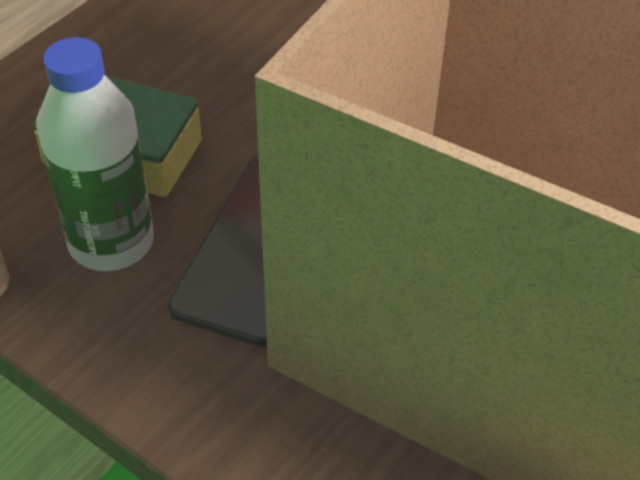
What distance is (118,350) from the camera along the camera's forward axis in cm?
63.0

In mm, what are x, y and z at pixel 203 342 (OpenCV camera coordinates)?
(-69, 60, 634)

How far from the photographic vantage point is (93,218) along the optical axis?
63.1 cm

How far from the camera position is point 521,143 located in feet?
2.206

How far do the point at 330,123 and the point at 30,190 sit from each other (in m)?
0.326

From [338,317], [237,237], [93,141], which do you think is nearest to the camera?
[338,317]

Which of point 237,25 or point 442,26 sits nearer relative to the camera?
point 442,26

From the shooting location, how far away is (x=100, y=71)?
57.6 centimetres

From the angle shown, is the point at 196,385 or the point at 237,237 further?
the point at 237,237

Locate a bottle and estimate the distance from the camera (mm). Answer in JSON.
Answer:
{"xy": [93, 159], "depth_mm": 595}

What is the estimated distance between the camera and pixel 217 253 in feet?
2.191

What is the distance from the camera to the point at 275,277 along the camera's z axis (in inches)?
21.86

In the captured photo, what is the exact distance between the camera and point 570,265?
1.421 ft

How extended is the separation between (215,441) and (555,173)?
26.8cm

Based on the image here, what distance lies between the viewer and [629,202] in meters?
0.658

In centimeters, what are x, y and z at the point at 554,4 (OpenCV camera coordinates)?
(12.8, -12.9, 59.0)

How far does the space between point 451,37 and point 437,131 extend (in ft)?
0.256

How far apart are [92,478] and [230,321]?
677mm
